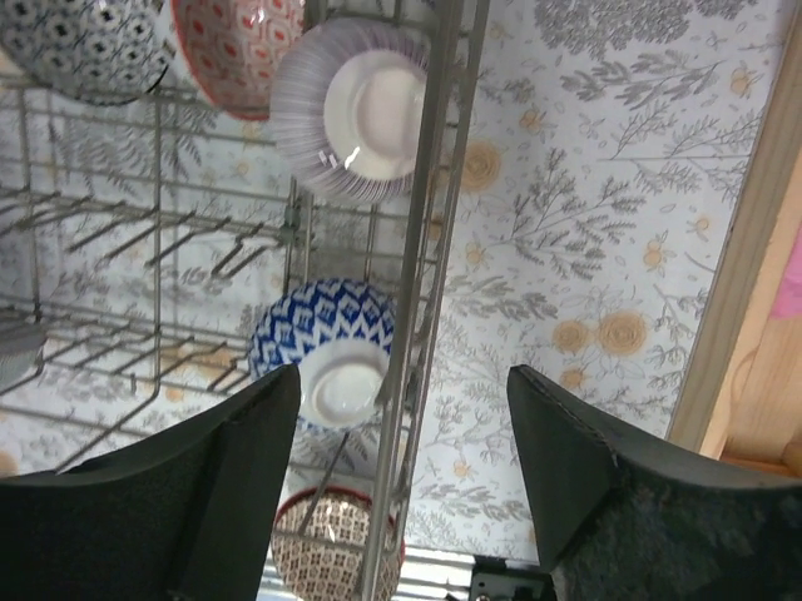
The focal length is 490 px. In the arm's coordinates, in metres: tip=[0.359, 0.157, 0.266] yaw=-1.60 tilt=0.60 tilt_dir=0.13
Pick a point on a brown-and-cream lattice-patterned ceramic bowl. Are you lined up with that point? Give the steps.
Brown-and-cream lattice-patterned ceramic bowl: at (318, 572)
Going straight down, the gripper lands at: (414, 332)
Error right in the picture ~ -0.098 m
Error up in the picture ~ -0.274 m
Picture right, in the arm's axes = (cos(yaw), sin(yaw)) = (cos(-1.60), sin(-1.60)) = (-0.029, -1.000)
Picture up, in the arm's axes = (-sin(yaw), cos(yaw)) = (1.000, -0.029)
Move = error right * picture right + error up * picture up = -0.098 * (-0.029, -1.000) + (-0.274) * (1.000, -0.029) = (-0.271, 0.106) m
Target = tip + move = (0.359, 0.157) + (-0.271, 0.106) = (0.088, 0.263) m
Length of the move = sqrt((-0.271)**2 + 0.106**2) = 0.291 m
Lined up (within 0.02 m)? 0.291 >= 0.02, so no
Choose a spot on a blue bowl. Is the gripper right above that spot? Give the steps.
Blue bowl: at (330, 328)
Going straight down, the gripper lands at: (414, 332)
Error right in the picture ~ -0.065 m
Error up in the picture ~ -0.040 m
Picture right, in the arm's axes = (cos(yaw), sin(yaw)) = (cos(-1.60), sin(-1.60)) = (-0.029, -1.000)
Picture up, in the arm's axes = (-sin(yaw), cos(yaw)) = (1.000, -0.029)
Move = error right * picture right + error up * picture up = -0.065 * (-0.029, -1.000) + (-0.040) * (1.000, -0.029) = (-0.038, 0.066) m
Target = tip + move = (0.359, 0.157) + (-0.038, 0.066) = (0.321, 0.223) m
Length of the move = sqrt((-0.038)**2 + 0.066**2) = 0.076 m
Lined up (within 0.02 m)? 0.076 >= 0.02, so no
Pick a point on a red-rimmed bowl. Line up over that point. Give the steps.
Red-rimmed bowl: at (227, 46)
Going straight down, the gripper lands at: (414, 332)
Error right in the picture ~ -0.152 m
Error up in the picture ~ 0.142 m
Picture right, in the arm's axes = (cos(yaw), sin(yaw)) = (cos(-1.60), sin(-1.60)) = (-0.029, -1.000)
Picture up, in the arm's axes = (-sin(yaw), cos(yaw)) = (1.000, -0.029)
Move = error right * picture right + error up * picture up = -0.152 * (-0.029, -1.000) + 0.142 * (1.000, -0.029) = (0.146, 0.148) m
Target = tip + move = (0.359, 0.157) + (0.146, 0.148) = (0.505, 0.305) m
Length of the move = sqrt(0.146**2 + 0.148**2) = 0.208 m
Already lined up (within 0.02 m)? 0.208 >= 0.02, so no
